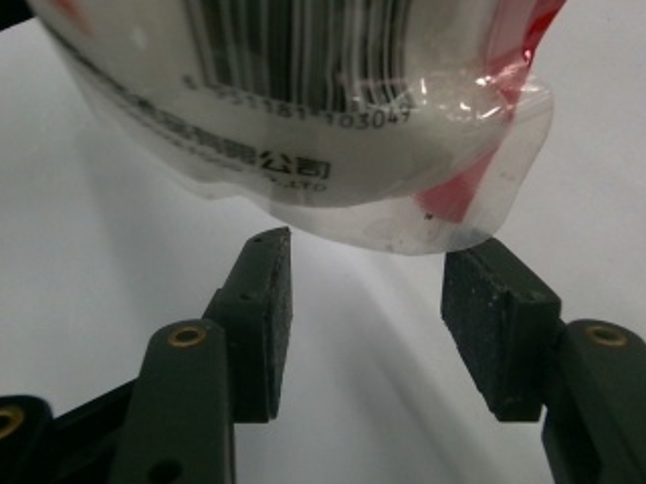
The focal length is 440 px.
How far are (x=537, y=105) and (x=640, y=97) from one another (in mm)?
46

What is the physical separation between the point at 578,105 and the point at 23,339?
0.247m

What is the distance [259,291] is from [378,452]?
3.02 inches

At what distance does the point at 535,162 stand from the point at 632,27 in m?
0.108

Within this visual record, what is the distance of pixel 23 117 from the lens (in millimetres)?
252

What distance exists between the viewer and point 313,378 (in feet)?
0.464

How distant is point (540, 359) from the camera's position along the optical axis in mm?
72

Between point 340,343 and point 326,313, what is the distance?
0.012 meters

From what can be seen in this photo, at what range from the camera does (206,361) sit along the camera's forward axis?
63 millimetres

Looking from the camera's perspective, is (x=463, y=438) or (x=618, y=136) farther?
(x=618, y=136)

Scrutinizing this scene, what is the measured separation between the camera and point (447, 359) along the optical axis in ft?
0.450

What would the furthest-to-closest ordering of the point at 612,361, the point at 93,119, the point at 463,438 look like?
the point at 93,119 > the point at 463,438 > the point at 612,361

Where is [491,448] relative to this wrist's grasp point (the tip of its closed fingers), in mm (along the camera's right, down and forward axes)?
(36, 52, 9)

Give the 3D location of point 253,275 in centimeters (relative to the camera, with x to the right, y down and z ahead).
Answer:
(-1.3, 0.6, 8.3)

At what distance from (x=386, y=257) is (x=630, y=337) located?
0.325ft

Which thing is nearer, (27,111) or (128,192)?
(128,192)

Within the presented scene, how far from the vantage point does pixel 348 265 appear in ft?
0.534

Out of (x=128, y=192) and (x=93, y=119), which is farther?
(x=93, y=119)

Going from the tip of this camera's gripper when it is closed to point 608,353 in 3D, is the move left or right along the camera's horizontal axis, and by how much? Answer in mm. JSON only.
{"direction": "right", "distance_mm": 30}

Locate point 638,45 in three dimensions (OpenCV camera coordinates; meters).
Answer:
(0.152, -0.095, 0.205)

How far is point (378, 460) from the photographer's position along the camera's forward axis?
0.125m

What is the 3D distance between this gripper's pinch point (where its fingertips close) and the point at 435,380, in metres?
0.048

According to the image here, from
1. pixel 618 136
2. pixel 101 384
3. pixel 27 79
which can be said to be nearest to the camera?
pixel 101 384

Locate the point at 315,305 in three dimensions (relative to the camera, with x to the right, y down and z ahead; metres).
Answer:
(-0.002, 0.023, 0.156)

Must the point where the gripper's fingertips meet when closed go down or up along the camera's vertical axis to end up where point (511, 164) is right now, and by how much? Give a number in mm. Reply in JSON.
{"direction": "up", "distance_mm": 37}

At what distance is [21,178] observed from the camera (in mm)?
223

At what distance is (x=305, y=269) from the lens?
0.165 metres
